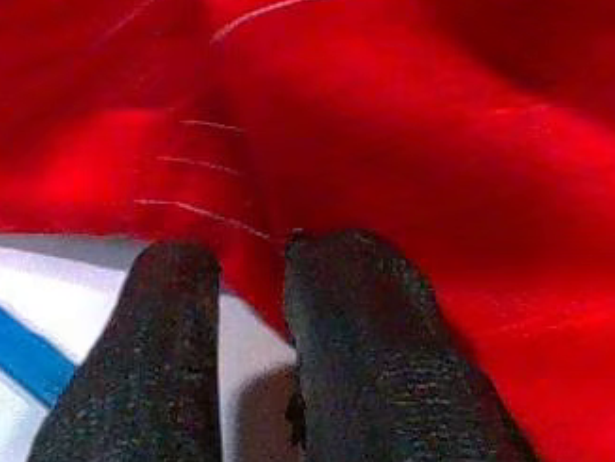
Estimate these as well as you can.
Seen from the camera, the point at (557,129) lies at a depth of 100 mm.
Along the camera's viewing axis, the point at (163,223) is 121 mm out.
The segment joining the point at (80,447) and the point at (29,97) has a length of 99 mm.
Checking the point at (29,97) against the point at (80,447), the farther from the camera turns out to be the point at (29,97).
The distance from the point at (497,131) to the point at (557,129) is 8 mm.
The z-distance from the camera to the point at (497,131) is 99 mm.
Of the point at (527,172) and the point at (195,361), the more distant from the viewpoint is the point at (527,172).
